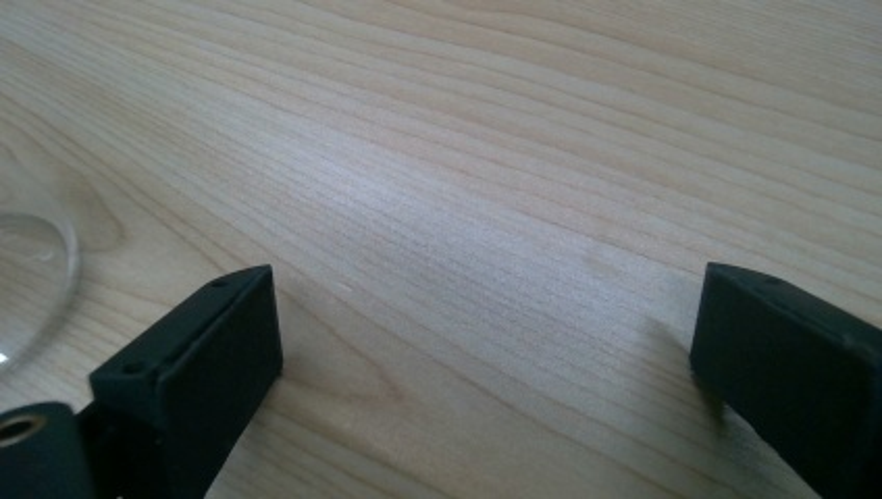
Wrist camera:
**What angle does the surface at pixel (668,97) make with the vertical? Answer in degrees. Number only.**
90

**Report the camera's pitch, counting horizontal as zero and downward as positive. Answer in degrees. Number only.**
62

